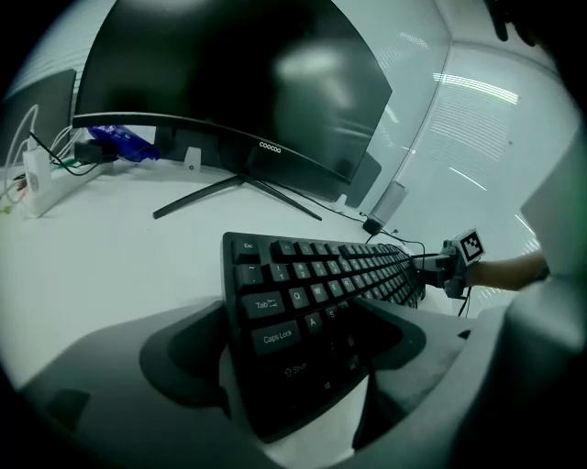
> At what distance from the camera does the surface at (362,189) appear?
Approximately 58.6 centimeters.
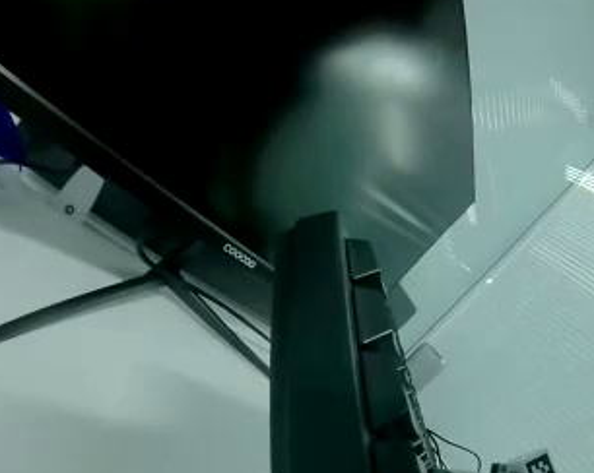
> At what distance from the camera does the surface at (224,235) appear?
Approximately 28.6 centimeters.
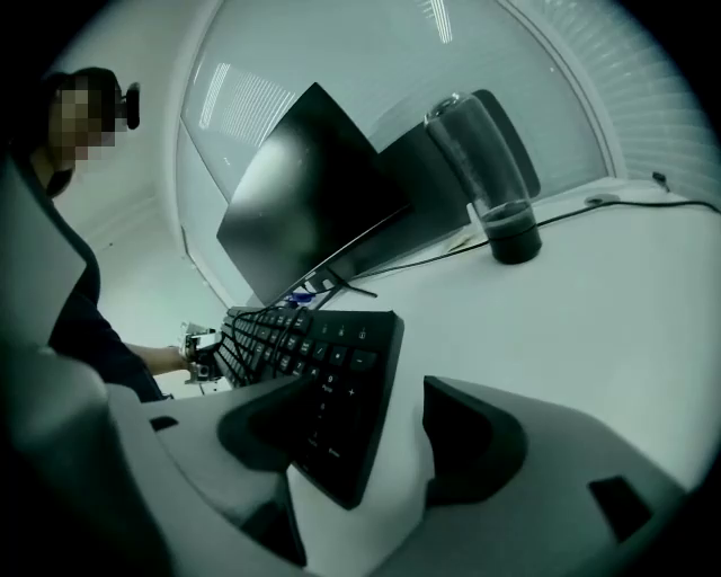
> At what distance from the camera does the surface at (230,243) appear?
Approximately 52.2 centimeters.
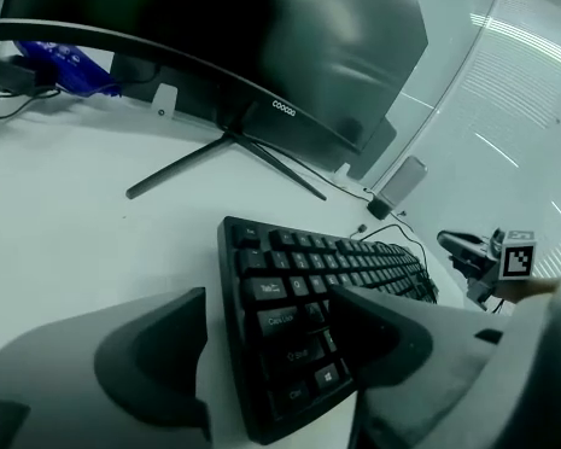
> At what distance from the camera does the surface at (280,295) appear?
Approximately 10.8 centimeters.
